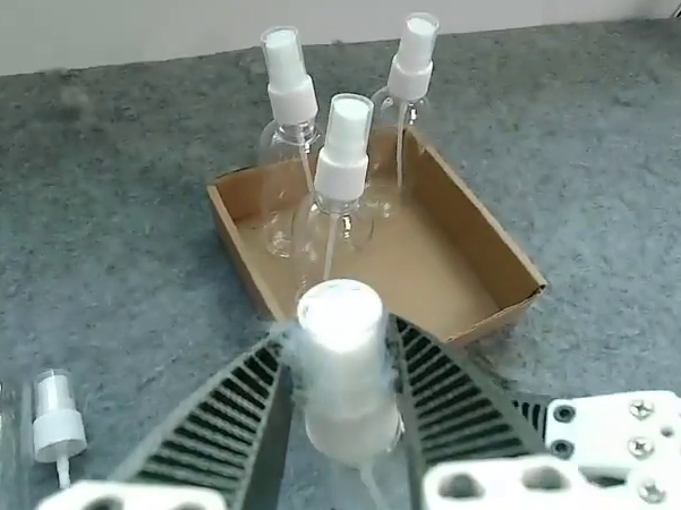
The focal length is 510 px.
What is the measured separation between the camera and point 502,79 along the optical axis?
0.513 meters

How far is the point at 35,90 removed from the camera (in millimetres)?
445

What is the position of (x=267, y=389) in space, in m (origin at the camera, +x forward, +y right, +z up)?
(0.109, -0.015, -0.029)

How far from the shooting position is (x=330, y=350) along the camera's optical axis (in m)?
0.117

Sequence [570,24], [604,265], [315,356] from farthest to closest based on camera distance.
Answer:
1. [570,24]
2. [604,265]
3. [315,356]

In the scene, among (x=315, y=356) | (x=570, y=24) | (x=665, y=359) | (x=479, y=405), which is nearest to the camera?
(x=479, y=405)

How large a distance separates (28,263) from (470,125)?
0.383 metres

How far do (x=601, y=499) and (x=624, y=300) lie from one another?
37.8 cm

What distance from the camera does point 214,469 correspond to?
0.086 metres

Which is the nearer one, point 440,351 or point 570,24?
point 440,351

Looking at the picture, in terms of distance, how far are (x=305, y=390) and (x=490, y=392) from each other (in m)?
0.044

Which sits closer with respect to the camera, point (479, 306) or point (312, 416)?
point (312, 416)

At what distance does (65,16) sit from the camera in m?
0.466

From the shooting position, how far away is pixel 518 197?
44.3 cm

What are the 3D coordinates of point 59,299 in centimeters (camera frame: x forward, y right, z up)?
(35.2, -19.3, -3.1)

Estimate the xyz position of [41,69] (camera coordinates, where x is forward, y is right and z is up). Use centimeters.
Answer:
(49.3, -28.6, 17.7)

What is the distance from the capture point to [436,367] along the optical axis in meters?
0.110

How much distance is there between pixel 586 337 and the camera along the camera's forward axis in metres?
0.383

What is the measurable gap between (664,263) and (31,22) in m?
0.587

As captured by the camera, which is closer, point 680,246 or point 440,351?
point 440,351

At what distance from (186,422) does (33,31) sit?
505 mm

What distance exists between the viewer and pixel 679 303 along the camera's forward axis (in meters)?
0.406

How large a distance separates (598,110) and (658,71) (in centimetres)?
10.6
